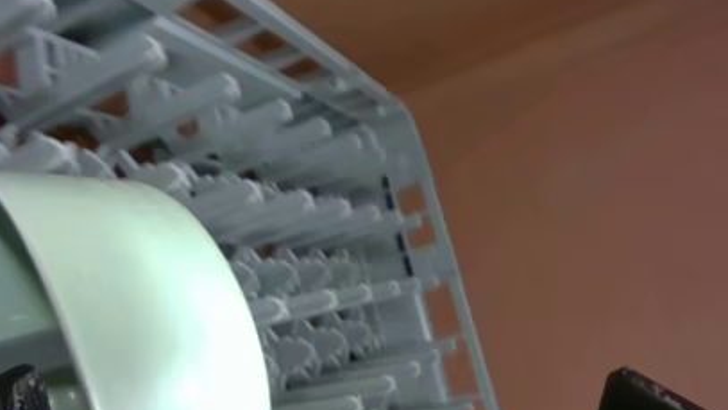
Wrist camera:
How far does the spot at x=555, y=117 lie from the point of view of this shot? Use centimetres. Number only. 62.2
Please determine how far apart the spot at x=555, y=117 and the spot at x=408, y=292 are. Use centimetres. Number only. 24.9
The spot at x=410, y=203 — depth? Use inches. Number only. 21.9
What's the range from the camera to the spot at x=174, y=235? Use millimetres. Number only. 144
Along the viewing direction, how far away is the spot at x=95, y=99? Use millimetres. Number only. 237
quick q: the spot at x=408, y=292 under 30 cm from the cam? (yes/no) no
